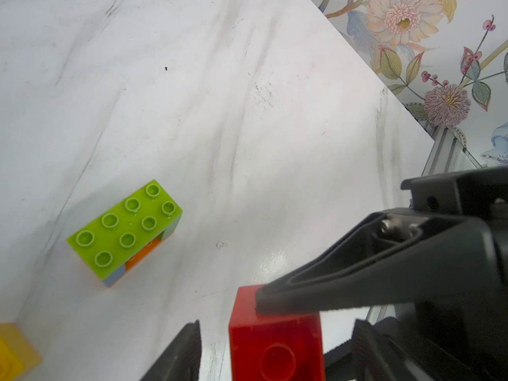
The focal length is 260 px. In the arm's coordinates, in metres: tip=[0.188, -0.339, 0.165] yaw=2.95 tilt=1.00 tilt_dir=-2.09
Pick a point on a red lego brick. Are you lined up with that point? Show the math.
Red lego brick: pixel (278, 370)
Spot straight below the gripper: (278, 337)
Error right in the image ≈ -0.004 m
Error up in the image ≈ -0.008 m
Image right, in the arm's axes = (cos(yaw), sin(yaw)) = (cos(2.95), sin(2.95)) = (-0.982, 0.190)
Image up, in the arm's axes = (-sin(yaw), cos(yaw)) = (-0.190, -0.982)
Move = error right * image right + error up * image up = -0.004 * (-0.982, 0.190) + (-0.008) * (-0.190, -0.982) = (0.005, 0.007) m
New position = tip + move = (0.188, -0.339) + (0.005, 0.007) = (0.193, -0.332) m
Length of the move = sqrt(0.005^2 + 0.007^2) = 0.009 m
Lined up (within 0.02 m)? 0.009 < 0.02, so yes
